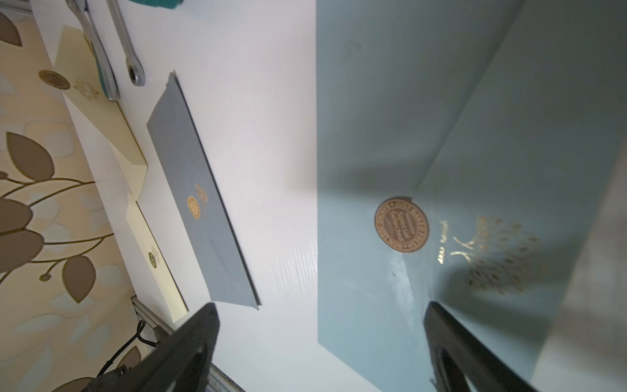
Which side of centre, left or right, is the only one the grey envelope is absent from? right
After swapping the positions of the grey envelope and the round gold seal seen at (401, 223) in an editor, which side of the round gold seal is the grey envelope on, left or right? right
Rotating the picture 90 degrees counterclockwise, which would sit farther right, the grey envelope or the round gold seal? the round gold seal
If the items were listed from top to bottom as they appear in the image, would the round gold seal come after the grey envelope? yes
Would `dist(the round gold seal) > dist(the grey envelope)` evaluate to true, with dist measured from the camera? no
